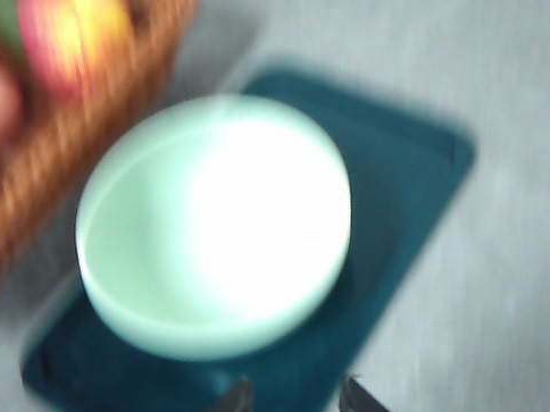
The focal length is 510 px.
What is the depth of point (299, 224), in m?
0.276
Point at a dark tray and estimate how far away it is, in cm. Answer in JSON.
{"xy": [136, 397], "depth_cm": 27.5}
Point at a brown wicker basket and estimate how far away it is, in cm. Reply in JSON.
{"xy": [65, 136], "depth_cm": 28.0}
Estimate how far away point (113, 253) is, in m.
0.253
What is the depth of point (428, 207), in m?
0.295
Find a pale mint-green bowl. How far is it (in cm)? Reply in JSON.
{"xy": [214, 210], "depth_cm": 28.7}
